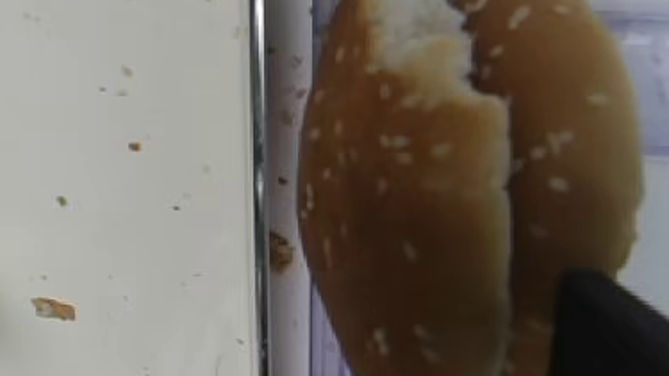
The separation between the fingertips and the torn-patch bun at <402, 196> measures 3 cm.
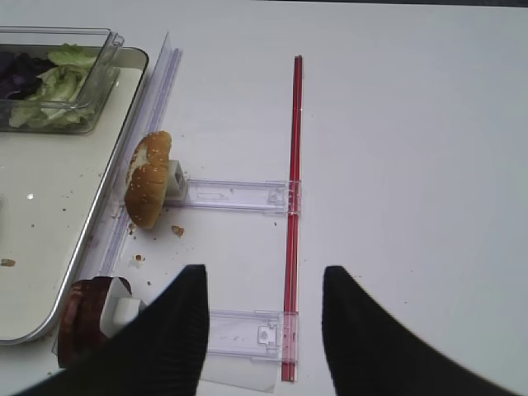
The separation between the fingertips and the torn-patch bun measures 24 cm.
